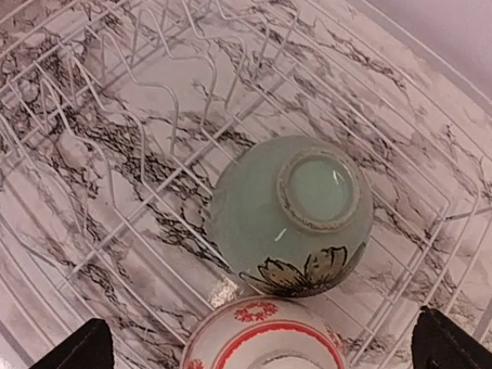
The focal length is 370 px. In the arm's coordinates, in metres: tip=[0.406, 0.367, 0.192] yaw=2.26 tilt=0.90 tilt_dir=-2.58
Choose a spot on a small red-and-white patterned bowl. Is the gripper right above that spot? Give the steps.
Small red-and-white patterned bowl: pixel (261, 356)
Going straight down, the gripper lands at: (228, 329)
Error right in the picture ≈ 0.017 m
Error up in the picture ≈ -0.015 m
Picture right, in the arm's axes = (cos(yaw), sin(yaw)) = (cos(2.26), sin(2.26)) = (-0.636, 0.772)
Picture up, in the arm's axes = (-sin(yaw), cos(yaw)) = (-0.772, -0.636)
Move = error right × picture right + error up × picture up = 0.017 × (-0.636, 0.772) + (-0.015) × (-0.772, -0.636) = (0.001, 0.023) m
Goal = tip + move = (0.406, 0.367) + (0.001, 0.023) = (0.407, 0.390) m
Distance to move = √(0.001² + 0.023²) = 0.023 m
Lined up (within 0.02 m)? 0.023 ≥ 0.02, so no
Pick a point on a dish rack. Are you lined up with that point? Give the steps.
Dish rack: pixel (93, 122)
Going straight down, the gripper lands at: (228, 329)
Error right in the picture ≈ -0.114 m
Error up in the picture ≈ 0.162 m
Picture right, in the arm's axes = (cos(yaw), sin(yaw)) = (cos(2.26), sin(2.26)) = (-0.636, 0.772)
Picture up, in the arm's axes = (-sin(yaw), cos(yaw)) = (-0.772, -0.636)
Move = error right × picture right + error up × picture up = -0.114 × (-0.636, 0.772) + 0.162 × (-0.772, -0.636) = (-0.053, -0.191) m
Goal = tip + move = (0.406, 0.367) + (-0.053, -0.191) = (0.353, 0.176) m
Distance to move = √((-0.053)² + (-0.191)²) = 0.198 m
Lined up (within 0.02 m)? 0.198 ≥ 0.02, so no
